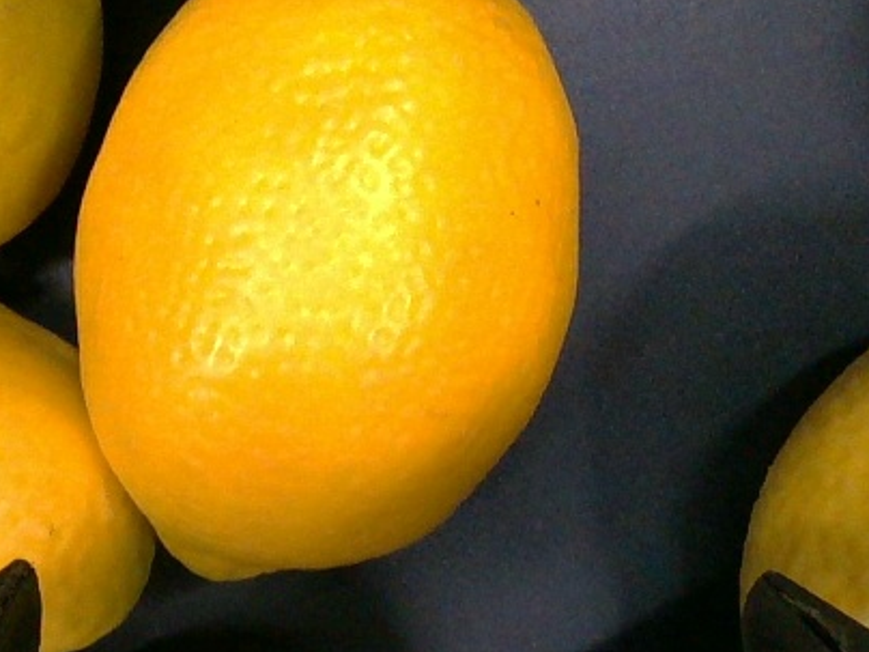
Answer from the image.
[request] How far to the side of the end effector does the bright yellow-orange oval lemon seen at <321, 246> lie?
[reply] Left: 0.3 inches.
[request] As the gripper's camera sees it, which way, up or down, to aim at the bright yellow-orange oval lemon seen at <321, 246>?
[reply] Up.
